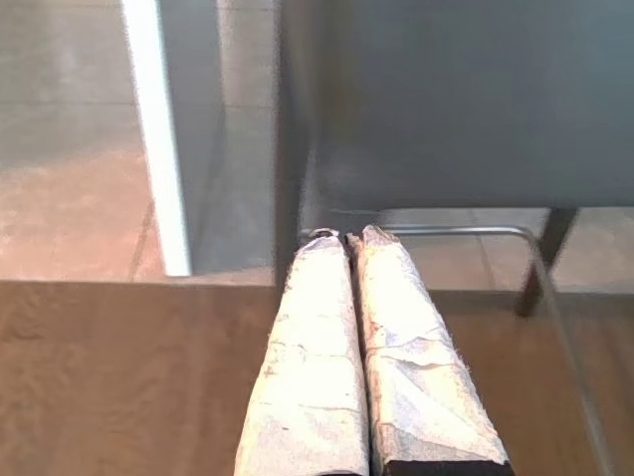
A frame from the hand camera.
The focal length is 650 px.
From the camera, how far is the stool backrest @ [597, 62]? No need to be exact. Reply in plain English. I'd estimate 318 millimeters.
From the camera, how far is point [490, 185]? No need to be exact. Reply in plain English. I'd estimate 363 millimeters.
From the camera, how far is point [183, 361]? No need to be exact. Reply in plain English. I'd estimate 933 millimeters.
